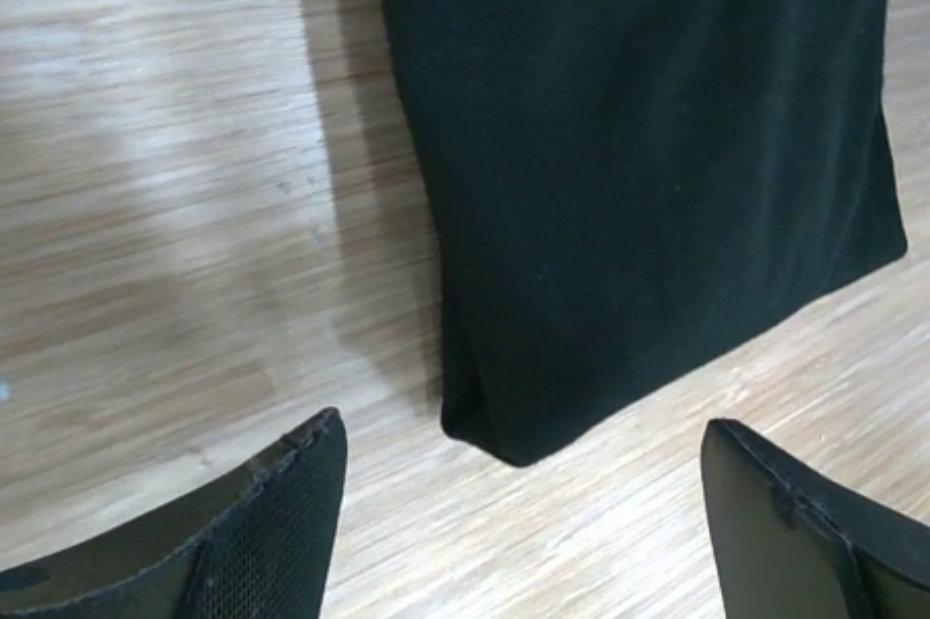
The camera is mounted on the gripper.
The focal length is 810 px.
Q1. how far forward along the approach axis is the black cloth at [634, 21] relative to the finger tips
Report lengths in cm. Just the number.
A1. 7.6

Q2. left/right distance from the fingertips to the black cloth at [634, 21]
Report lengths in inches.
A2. right 0.9

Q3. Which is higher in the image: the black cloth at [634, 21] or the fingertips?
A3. the black cloth at [634, 21]

